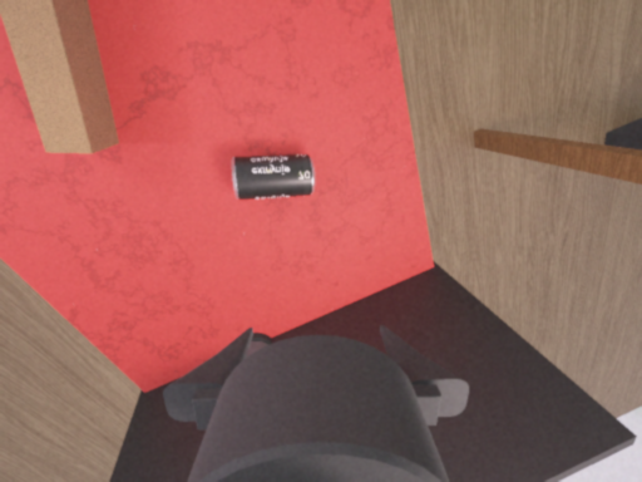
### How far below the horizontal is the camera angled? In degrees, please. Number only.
61

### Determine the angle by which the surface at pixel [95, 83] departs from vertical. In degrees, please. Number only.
0

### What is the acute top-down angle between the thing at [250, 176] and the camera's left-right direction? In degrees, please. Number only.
0

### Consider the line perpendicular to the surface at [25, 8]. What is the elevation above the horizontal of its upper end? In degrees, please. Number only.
90

